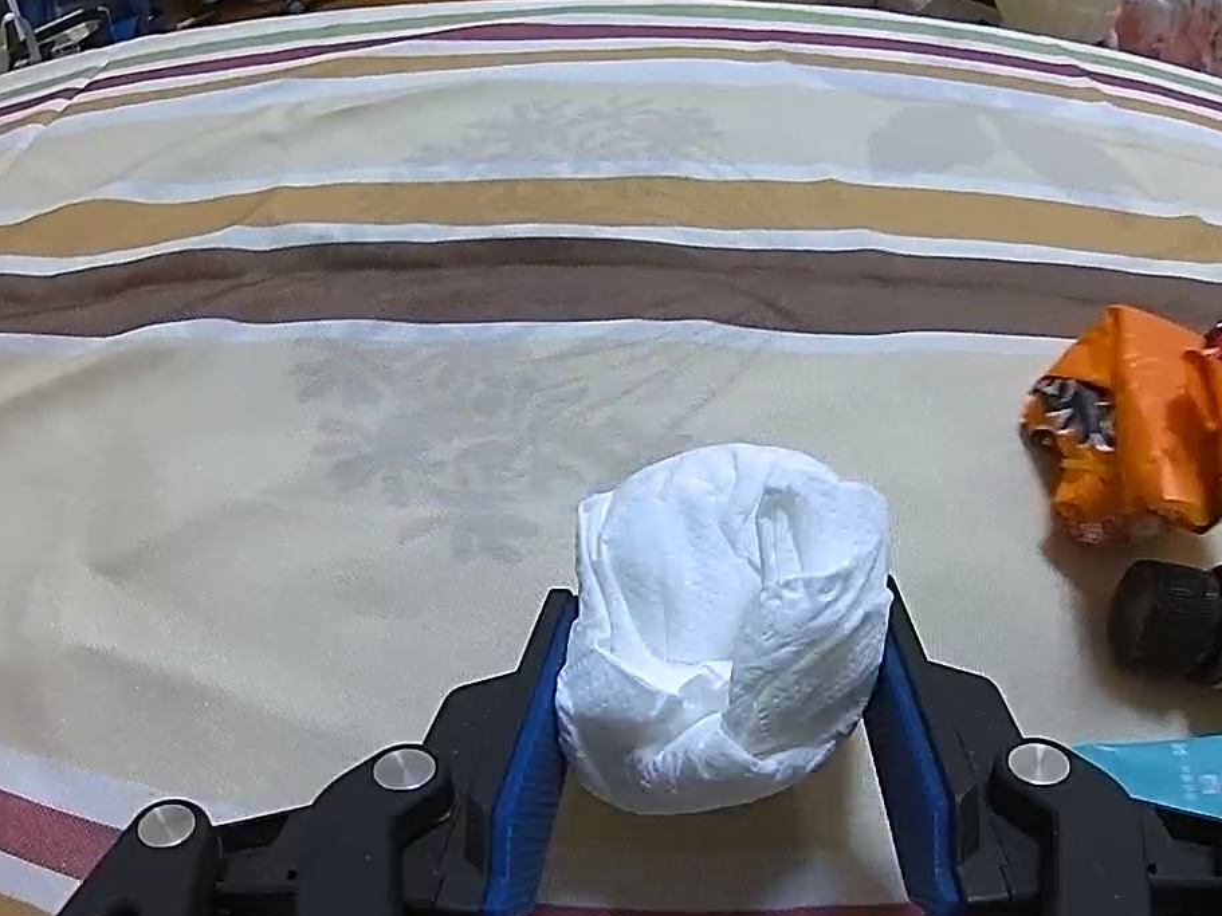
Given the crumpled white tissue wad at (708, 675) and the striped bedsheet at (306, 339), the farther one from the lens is the striped bedsheet.
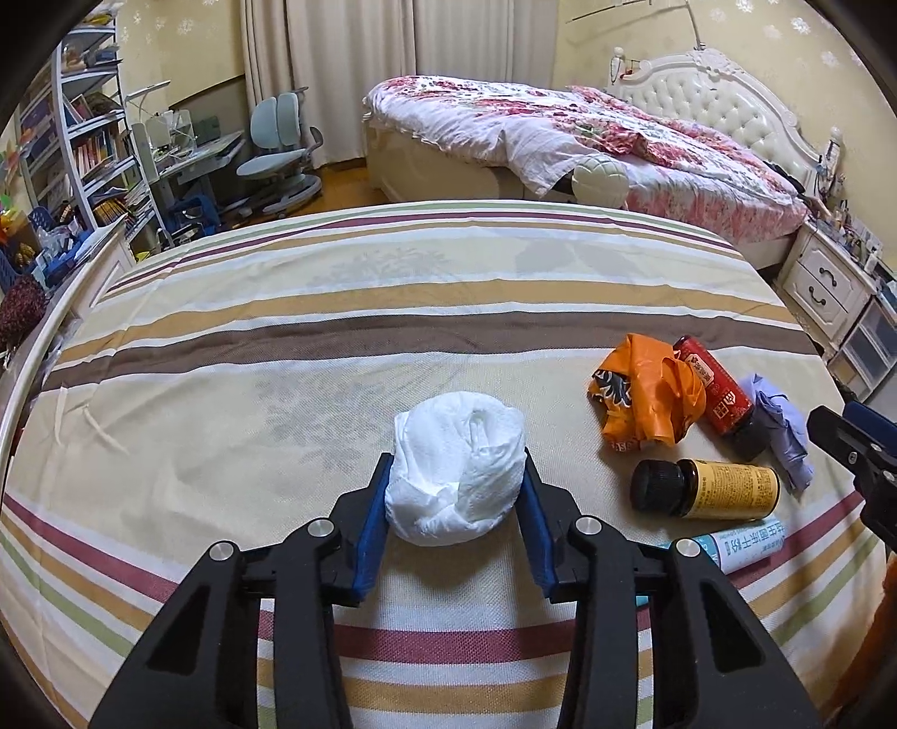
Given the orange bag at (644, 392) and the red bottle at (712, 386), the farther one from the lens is the red bottle.
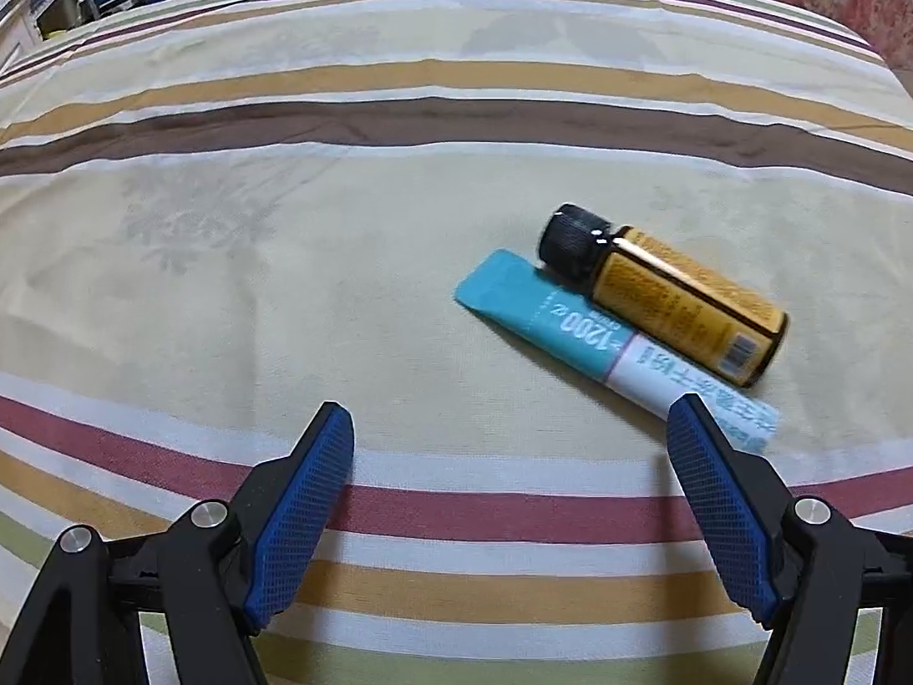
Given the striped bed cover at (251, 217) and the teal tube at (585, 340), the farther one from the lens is the striped bed cover.
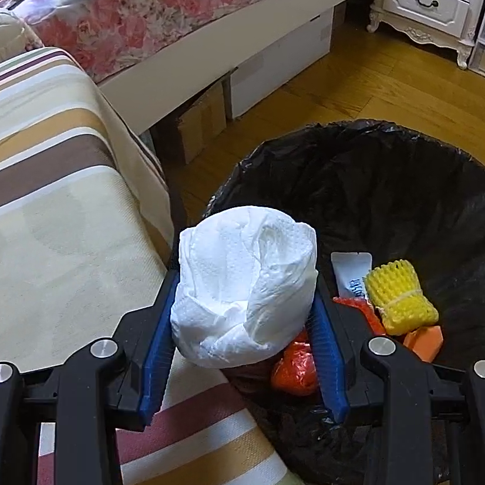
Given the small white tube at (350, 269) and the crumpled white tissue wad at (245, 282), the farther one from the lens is the small white tube.
